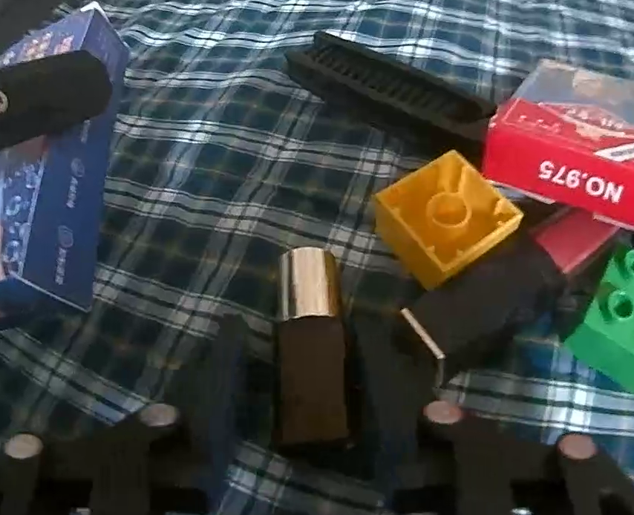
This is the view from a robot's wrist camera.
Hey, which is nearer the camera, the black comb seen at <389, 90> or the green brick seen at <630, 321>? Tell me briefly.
The green brick.
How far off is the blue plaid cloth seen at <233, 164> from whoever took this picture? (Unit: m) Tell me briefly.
Roughly 0.174 m.
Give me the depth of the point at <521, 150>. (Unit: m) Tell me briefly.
Roughly 0.114 m.
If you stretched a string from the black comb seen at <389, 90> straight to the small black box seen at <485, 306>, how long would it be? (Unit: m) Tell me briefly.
Around 0.099 m.
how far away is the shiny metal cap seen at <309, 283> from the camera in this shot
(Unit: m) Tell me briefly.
0.125 m or so.
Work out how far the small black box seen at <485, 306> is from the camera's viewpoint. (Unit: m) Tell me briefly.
The camera is 0.113 m from the small black box seen at <485, 306>.
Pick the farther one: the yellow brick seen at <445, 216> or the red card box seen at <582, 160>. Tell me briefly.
The yellow brick, I'd say.
